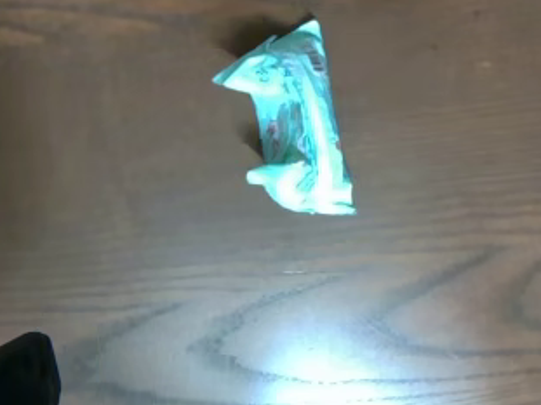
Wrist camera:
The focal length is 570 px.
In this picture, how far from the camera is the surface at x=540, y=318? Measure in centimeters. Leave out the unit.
38.5
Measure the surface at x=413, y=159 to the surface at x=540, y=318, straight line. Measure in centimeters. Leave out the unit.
14.5
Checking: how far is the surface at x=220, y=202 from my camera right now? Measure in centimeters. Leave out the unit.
38.0
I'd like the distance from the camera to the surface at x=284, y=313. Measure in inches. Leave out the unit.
15.2
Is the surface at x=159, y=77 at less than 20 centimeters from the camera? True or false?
False.
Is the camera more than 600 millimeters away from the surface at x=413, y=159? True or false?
False.
